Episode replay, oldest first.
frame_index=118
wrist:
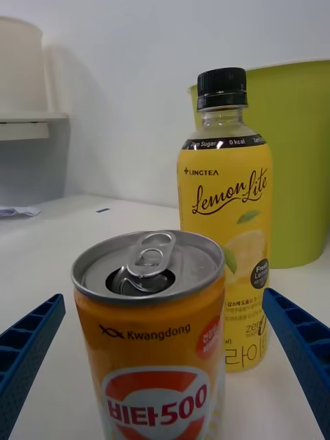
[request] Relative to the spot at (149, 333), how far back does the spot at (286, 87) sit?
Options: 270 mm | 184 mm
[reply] 184 mm
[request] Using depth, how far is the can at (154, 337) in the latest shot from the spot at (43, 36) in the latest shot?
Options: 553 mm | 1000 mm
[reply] 1000 mm
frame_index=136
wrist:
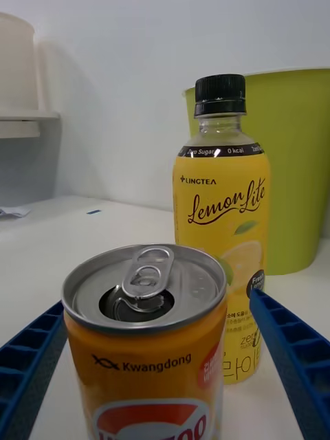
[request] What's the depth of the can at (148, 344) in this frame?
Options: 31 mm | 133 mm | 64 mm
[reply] 64 mm
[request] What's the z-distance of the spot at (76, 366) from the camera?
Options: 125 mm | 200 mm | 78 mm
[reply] 78 mm
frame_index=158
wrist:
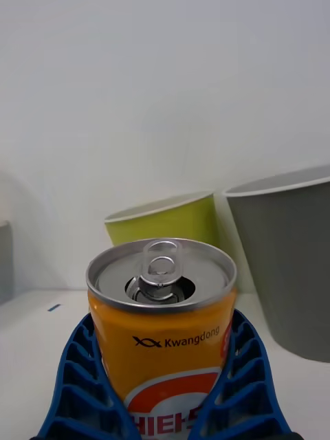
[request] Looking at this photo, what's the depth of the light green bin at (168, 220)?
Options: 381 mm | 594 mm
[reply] 381 mm
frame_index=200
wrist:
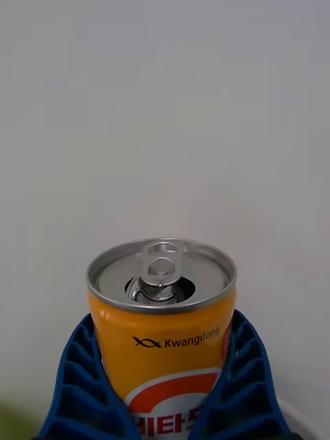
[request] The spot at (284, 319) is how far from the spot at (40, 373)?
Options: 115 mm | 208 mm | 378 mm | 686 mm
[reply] 208 mm
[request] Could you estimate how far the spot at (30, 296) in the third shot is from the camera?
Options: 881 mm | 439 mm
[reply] 881 mm
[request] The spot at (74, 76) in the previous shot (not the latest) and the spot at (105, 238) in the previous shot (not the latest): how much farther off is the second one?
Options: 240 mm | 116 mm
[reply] 116 mm
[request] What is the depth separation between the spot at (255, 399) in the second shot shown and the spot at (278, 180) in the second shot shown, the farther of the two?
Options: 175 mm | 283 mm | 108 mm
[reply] 108 mm
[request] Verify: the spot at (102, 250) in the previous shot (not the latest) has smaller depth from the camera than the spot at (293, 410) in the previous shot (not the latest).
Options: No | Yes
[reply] No
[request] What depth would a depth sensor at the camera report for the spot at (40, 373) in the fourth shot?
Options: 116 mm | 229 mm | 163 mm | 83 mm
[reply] 229 mm
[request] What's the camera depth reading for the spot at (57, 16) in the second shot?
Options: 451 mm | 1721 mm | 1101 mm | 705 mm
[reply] 705 mm
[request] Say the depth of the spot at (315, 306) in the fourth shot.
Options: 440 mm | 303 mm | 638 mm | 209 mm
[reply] 209 mm
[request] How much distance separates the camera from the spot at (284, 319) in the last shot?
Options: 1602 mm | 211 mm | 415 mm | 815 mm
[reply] 211 mm
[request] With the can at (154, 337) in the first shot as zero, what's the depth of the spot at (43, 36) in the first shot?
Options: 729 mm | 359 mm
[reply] 729 mm
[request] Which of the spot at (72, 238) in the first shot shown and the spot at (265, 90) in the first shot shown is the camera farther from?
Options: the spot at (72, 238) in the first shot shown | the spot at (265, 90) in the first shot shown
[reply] the spot at (72, 238) in the first shot shown
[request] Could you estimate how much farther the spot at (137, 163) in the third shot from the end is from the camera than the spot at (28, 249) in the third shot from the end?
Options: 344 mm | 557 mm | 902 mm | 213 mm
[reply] 213 mm
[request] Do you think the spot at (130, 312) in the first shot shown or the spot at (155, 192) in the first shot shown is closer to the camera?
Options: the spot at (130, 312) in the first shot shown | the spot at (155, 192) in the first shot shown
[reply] the spot at (130, 312) in the first shot shown
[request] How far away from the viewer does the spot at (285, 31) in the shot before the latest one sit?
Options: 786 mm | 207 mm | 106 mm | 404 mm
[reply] 404 mm
